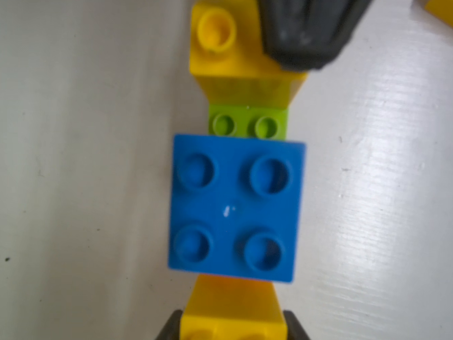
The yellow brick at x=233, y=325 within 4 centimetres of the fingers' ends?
Yep.
